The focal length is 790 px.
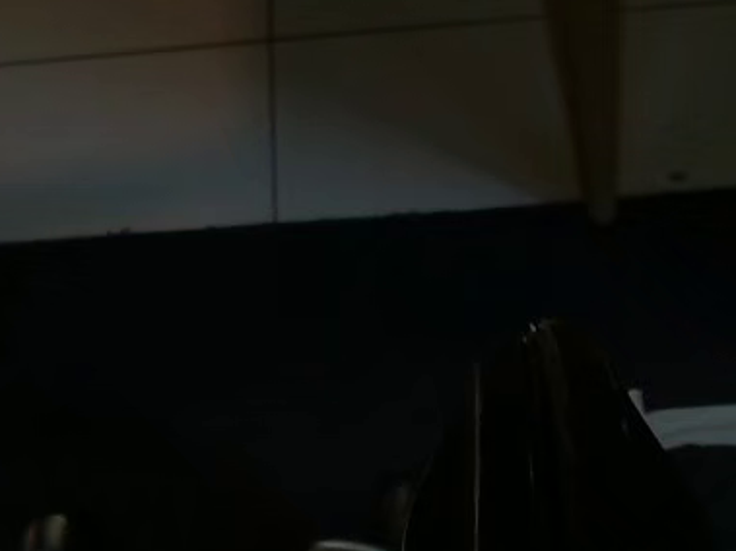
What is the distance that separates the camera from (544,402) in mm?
86

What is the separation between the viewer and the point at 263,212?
537 mm

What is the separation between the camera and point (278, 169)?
0.539 m

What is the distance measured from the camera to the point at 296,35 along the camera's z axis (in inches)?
22.14
